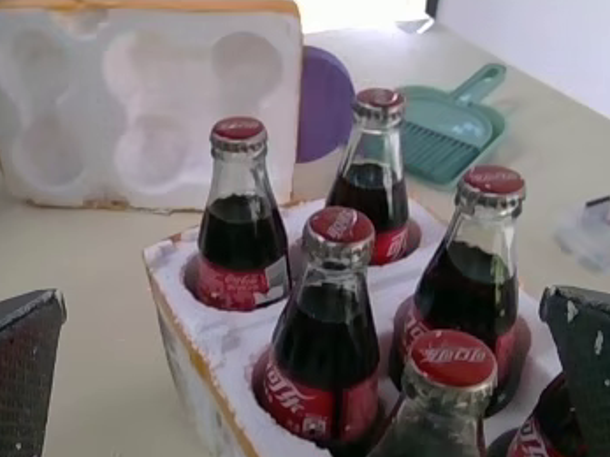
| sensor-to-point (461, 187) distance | 311 mm |
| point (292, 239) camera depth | 396 mm |
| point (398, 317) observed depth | 353 mm |
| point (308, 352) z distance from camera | 289 mm |
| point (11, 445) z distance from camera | 74 mm |
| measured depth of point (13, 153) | 550 mm |
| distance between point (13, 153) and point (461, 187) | 391 mm |
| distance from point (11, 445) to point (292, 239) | 324 mm |
